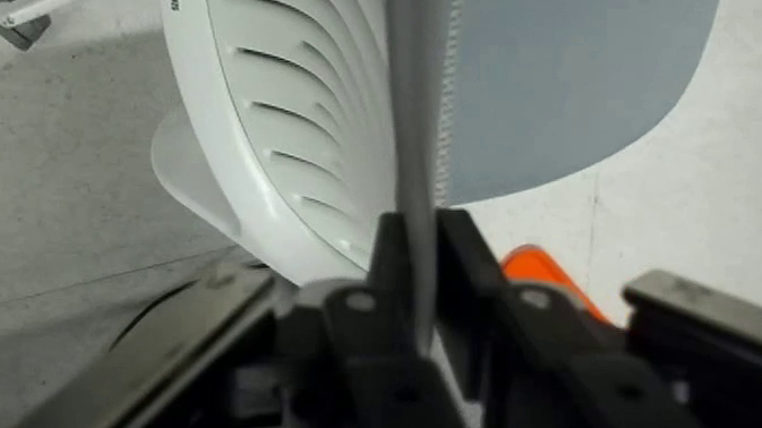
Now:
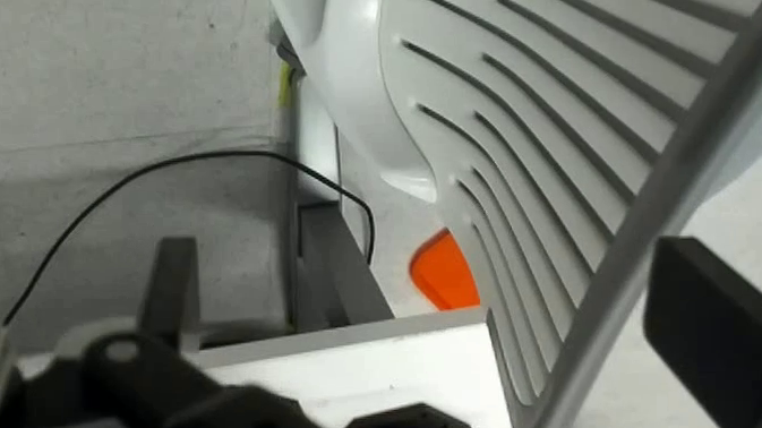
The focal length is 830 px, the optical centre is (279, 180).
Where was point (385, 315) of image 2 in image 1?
hidden
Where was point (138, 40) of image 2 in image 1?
[150, 169]
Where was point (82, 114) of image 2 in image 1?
[99, 250]
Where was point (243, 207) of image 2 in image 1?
hidden
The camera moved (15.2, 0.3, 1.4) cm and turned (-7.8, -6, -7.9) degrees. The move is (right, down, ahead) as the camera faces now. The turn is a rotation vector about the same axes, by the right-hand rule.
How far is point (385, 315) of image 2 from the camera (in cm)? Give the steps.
Match in image 1: hidden, so can't triangulate
Depth by eye ~ 106.4 cm
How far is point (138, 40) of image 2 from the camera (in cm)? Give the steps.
Match in image 1: (150, 169)
Lens distortion: small
Corrected for the turn = (150, 169) rotated by (7.8, 6, 7.9) degrees = (247, 44)
Shift in x = 247 - 138 = 109 px
Pixels from centre = 247 - 279 = -32 px
Depth = (focal length * move right - pixels from centre * move ahead) / shift = (830 * 15.2 - (-32) * 1.4) / 109 = (12616 - (-44.8)) / 109 = 12660.8 / 109 = 116.2 cm
